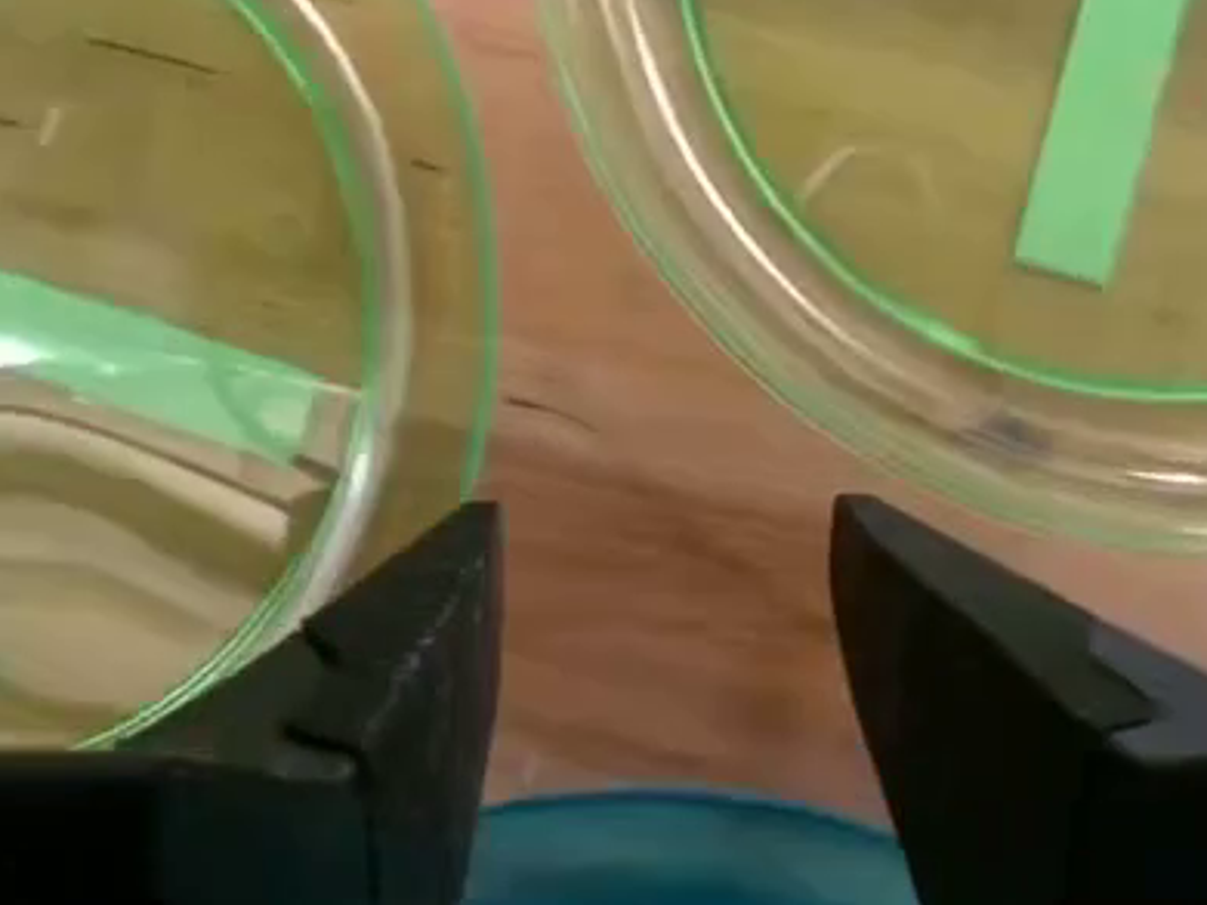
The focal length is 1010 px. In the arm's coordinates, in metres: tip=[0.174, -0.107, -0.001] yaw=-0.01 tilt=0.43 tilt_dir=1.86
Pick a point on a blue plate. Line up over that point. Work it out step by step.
Blue plate: at (603, 857)
Spot straight below the gripper: (682, 523)
Gap right in the image ≈ -0.010 m
Gap up in the image ≈ -0.039 m
Image right, in the arm's axes = (cos(yaw), sin(yaw)) = (cos(-0.01), sin(-0.01)) = (1.000, -0.010)
Image up, in the arm's axes = (-sin(yaw), cos(yaw)) = (0.010, 1.000)
Move = gap right × image right + gap up × image up = -0.010 × (1.000, -0.010) + (-0.039) × (0.010, 1.000) = (-0.010, -0.039) m
New position = tip + move = (0.174, -0.107) + (-0.010, -0.039) = (0.164, -0.146) m
Distance to move = √((-0.010)² + (-0.039)²) = 0.040 m
Lined up before the move (within 0.02 m)? 0.040 ≥ 0.02, so no
